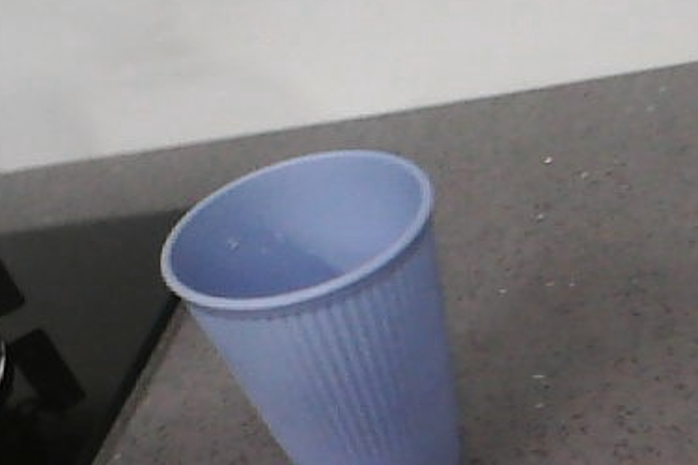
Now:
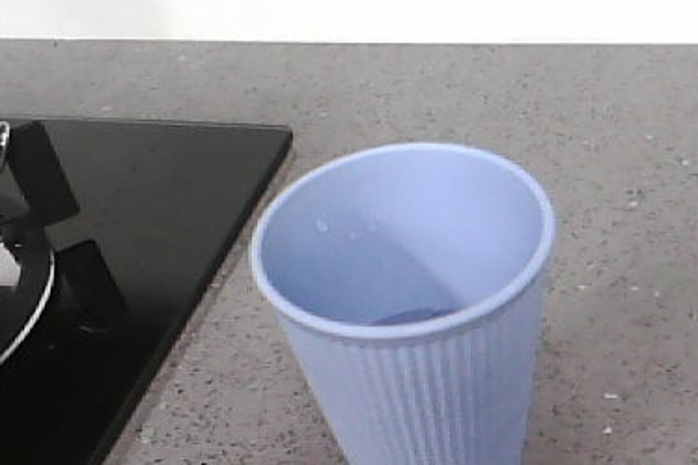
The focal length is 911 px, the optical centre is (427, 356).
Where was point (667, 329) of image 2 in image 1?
[584, 312]
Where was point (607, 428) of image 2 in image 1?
[538, 404]
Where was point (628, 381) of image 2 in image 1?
[553, 361]
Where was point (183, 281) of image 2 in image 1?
[129, 348]
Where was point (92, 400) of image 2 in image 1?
[48, 464]
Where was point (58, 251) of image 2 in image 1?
[9, 343]
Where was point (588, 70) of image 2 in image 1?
[488, 115]
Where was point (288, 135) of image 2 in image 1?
hidden
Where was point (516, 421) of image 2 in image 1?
[437, 389]
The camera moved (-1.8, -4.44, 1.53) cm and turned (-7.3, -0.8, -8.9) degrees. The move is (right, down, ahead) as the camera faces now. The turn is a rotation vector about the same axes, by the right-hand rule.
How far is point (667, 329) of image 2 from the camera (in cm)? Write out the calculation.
Match in image 1: (584, 312)
Lens distortion: small
With the camera's turn undone = (584, 312) rotated by (7.3, 0.8, 8.9) degrees = (613, 221)
Disparity in y = 221 − 329 = -108 px
Pixels from centre = 221 − 356 = -135 px
Depth = (focal length × move down − pixels from centre × move ahead) ÷ disparity = (911 × (-4.44) − (-135) × 1.53) ÷ (-108) = (-4044.84 − (-206.55)) ÷ (-108) = -3838.29 ÷ (-108) = 35.5 cm
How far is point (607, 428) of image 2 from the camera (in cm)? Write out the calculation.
Match in image 1: (538, 404)
Lens distortion: small
With the camera's turn undone = (538, 404) rotated by (7.3, 0.8, 8.9) degrees = (551, 306)
Disparity in y = 306 − 428 = -122 px
Pixels from centre = 306 − 356 = -50 px
Depth = (focal length × move down − pixels from centre × move ahead) ÷ disparity = (911 × (-4.44) − (-50) × 1.53) ÷ (-122) = (-4044.84 − (-76.5)) ÷ (-122) = -3968.34 ÷ (-122) = 32.5 cm
